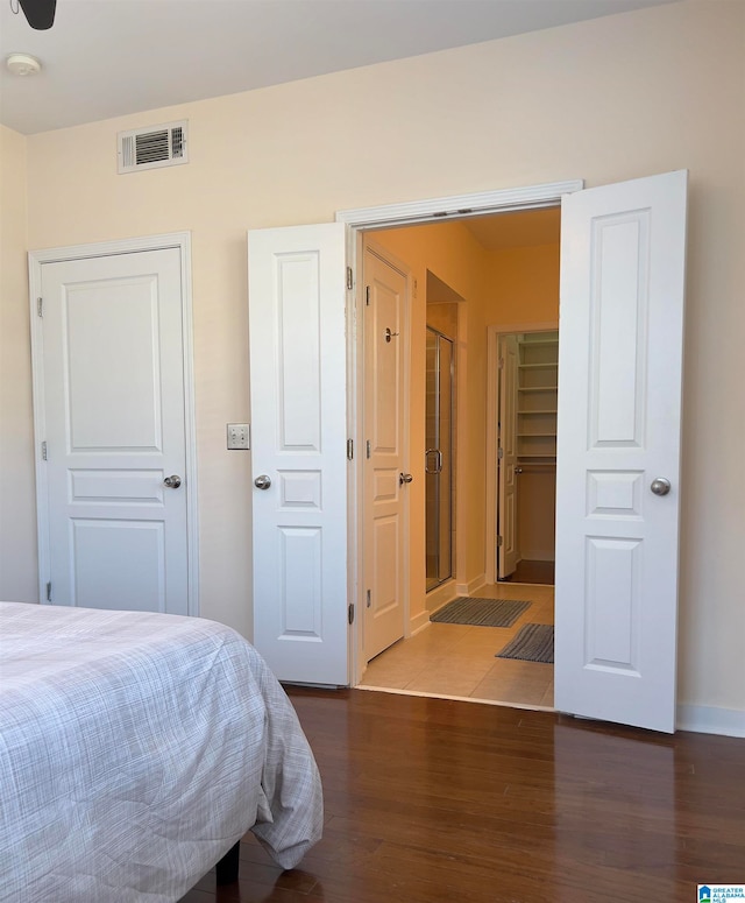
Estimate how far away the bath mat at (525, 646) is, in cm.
403.9
